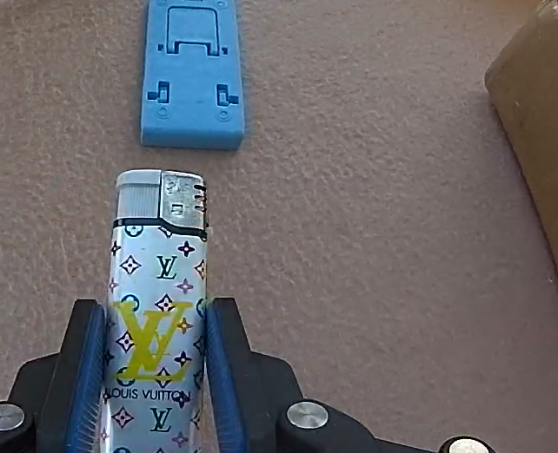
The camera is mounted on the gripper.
Which of the spot at (100, 232) and the spot at (234, 12) is at the front, depth-wise?
(a) the spot at (234, 12)
(b) the spot at (100, 232)
=> (b) the spot at (100, 232)
Camera-to-spot at (311, 402) range?
(a) 14.1 cm
(b) 8.8 cm
=> (b) 8.8 cm
Estimate the camera's range to the spot at (338, 49).
(a) 22.0 cm
(b) 11.5 cm
(c) 42.1 cm
=> (a) 22.0 cm
the depth at the spot at (83, 7)?
(a) 4.3 cm
(b) 20.0 cm
(c) 9.3 cm
(d) 2.0 cm
=> (b) 20.0 cm
From this vantage point, how far off is the spot at (368, 335)?
(a) 78.4 cm
(b) 165.2 cm
(c) 17.6 cm
(d) 37.2 cm
=> (c) 17.6 cm
Range to the spot at (436, 328)?
(a) 18.3 cm
(b) 46.0 cm
(c) 29.0 cm
(d) 73.0 cm
=> (a) 18.3 cm
need distance the spot at (100, 232) to the spot at (436, 328)
(a) 17.7 cm
(b) 8.2 cm
(c) 12.0 cm
=> (c) 12.0 cm
